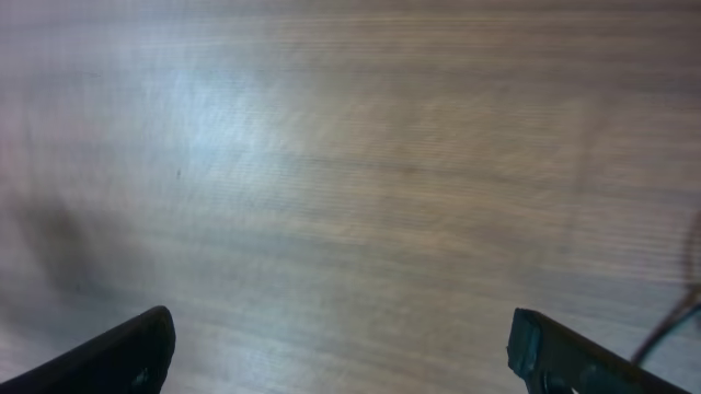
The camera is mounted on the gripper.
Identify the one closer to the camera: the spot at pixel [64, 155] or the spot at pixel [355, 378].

the spot at pixel [355, 378]

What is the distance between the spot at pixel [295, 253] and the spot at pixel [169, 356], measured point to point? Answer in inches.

6.4 inches

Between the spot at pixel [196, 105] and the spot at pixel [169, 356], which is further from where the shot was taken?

the spot at pixel [196, 105]

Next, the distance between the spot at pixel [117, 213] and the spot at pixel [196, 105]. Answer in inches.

4.6 inches

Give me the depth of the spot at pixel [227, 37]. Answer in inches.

10.1 inches

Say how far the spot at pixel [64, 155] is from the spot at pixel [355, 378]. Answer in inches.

12.1 inches

